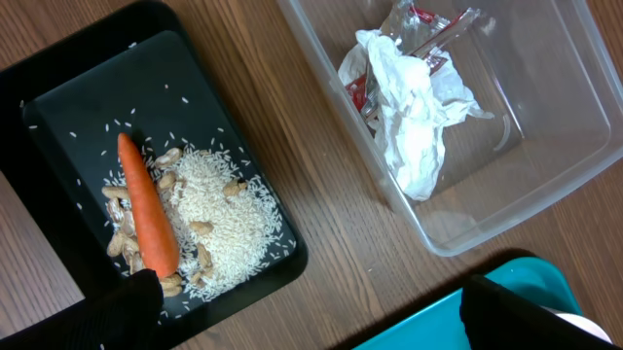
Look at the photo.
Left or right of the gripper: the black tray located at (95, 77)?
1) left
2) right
1
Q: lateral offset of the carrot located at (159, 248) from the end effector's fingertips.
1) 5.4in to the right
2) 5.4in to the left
2
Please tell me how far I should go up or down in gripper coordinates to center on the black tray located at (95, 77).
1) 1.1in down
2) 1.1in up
2
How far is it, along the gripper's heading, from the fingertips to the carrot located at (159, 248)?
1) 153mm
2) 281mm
1
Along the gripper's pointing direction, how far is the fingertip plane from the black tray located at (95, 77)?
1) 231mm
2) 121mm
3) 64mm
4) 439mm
1
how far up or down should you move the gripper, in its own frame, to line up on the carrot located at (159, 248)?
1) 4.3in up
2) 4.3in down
2
